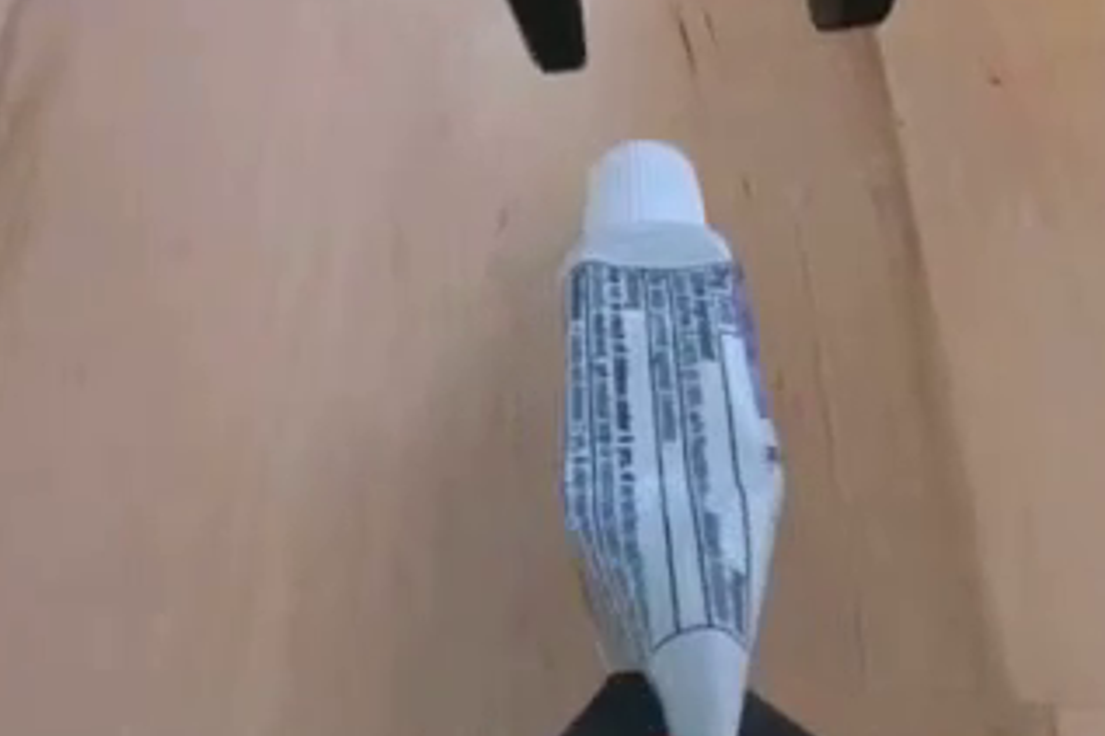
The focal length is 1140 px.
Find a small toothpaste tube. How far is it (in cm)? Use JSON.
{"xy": [674, 479], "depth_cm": 10.5}
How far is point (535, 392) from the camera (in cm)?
14.5
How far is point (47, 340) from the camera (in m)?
0.146
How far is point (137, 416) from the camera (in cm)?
14.1
